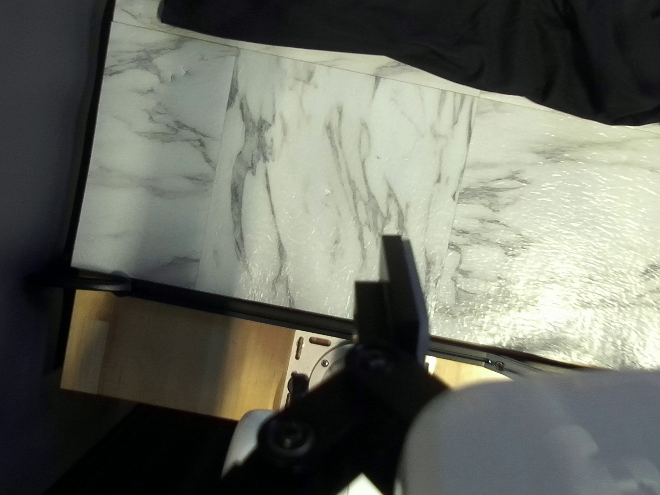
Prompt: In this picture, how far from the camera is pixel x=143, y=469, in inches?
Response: 36.5 in.

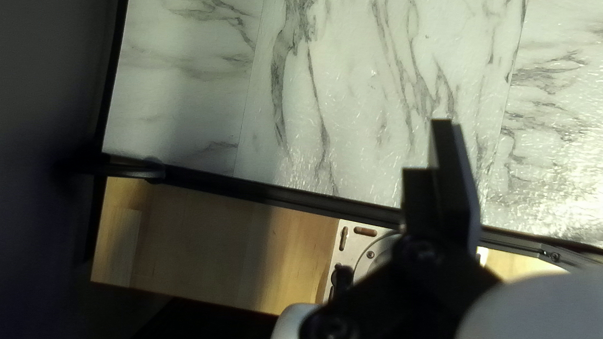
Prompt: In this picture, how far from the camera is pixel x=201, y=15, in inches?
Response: 26.7 in.

